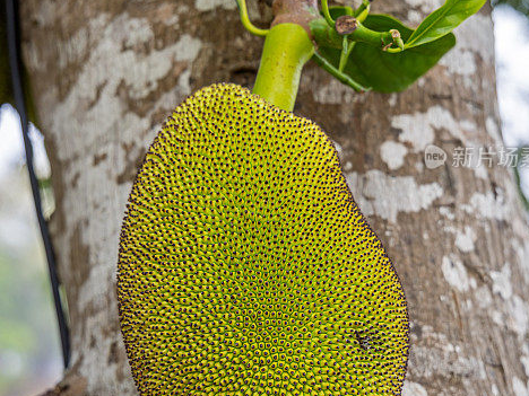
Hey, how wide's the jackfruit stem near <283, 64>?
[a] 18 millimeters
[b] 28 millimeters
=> [b]
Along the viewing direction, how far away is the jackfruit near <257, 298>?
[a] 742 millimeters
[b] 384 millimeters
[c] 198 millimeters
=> [a]
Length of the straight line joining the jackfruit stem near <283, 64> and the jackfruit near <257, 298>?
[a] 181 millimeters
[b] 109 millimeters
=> [a]
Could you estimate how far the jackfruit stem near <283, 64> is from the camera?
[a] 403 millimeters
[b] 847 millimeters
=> [b]
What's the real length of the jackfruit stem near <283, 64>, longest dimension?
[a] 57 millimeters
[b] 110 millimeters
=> [a]
